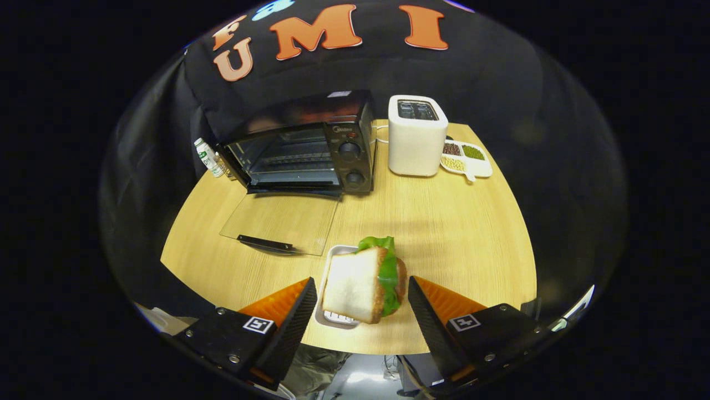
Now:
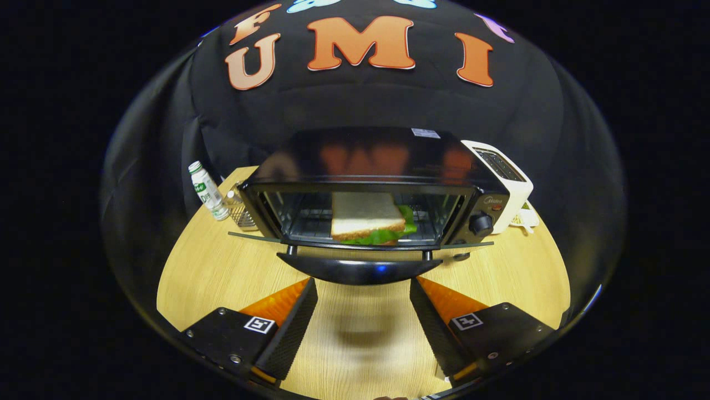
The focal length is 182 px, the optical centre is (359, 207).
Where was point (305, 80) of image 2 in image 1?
[278, 67]
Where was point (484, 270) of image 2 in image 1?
[397, 206]
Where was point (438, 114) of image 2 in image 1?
[395, 79]
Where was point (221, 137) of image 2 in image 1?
[222, 117]
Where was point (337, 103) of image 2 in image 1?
[306, 80]
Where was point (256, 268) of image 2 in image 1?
[233, 202]
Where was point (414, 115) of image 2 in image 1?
[371, 82]
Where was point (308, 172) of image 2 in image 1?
[245, 132]
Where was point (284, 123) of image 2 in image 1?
[269, 100]
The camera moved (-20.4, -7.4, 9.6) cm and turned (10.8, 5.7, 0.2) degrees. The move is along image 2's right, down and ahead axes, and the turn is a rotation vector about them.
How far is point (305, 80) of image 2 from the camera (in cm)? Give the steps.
In image 1: (278, 67)
Lens distortion: too large to triangulate
Depth by eye ~ 45.6 cm
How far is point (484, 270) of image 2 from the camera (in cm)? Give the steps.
In image 1: (397, 206)
Lens distortion: too large to triangulate
Depth by eye ~ 27.4 cm
